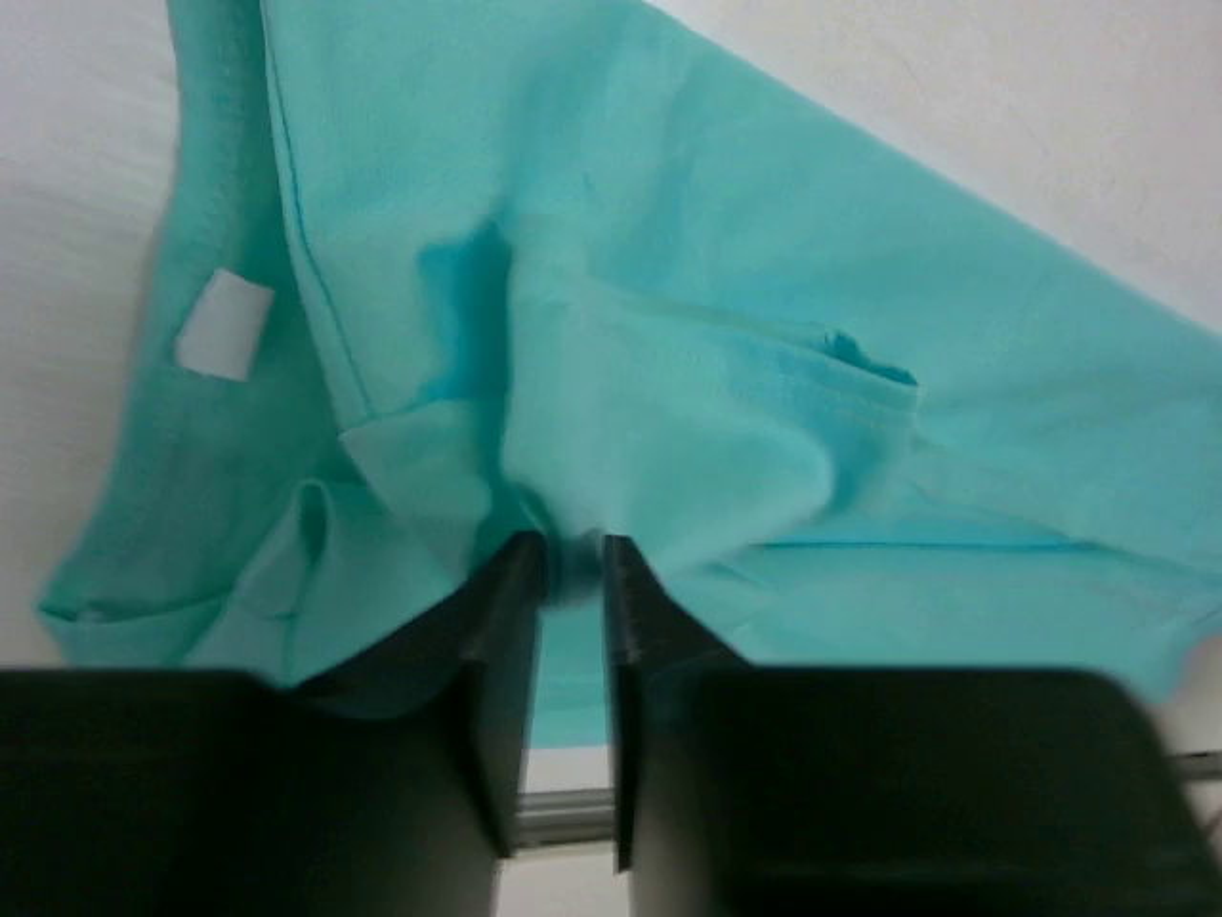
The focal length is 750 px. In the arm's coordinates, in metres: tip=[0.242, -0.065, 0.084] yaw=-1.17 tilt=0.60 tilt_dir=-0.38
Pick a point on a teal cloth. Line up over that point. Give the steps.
Teal cloth: at (600, 285)
Spot straight below the gripper: (523, 491)
Error right in the picture ≈ 0.037 m
Error up in the picture ≈ 0.034 m
Picture right, in the arm's axes = (cos(yaw), sin(yaw)) = (cos(-1.17), sin(-1.17)) = (0.390, -0.921)
Picture up, in the arm's axes = (-sin(yaw), cos(yaw)) = (0.921, 0.390)
Move = error right × picture right + error up × picture up = 0.037 × (0.390, -0.921) + 0.034 × (0.921, 0.390) = (0.046, -0.021) m
Goal = tip + move = (0.242, -0.065) + (0.046, -0.021) = (0.288, -0.086) m
Distance to move = √(0.046² + (-0.021)²) = 0.051 m
Already lined up (within 0.02 m)? 0.051 ≥ 0.02, so no
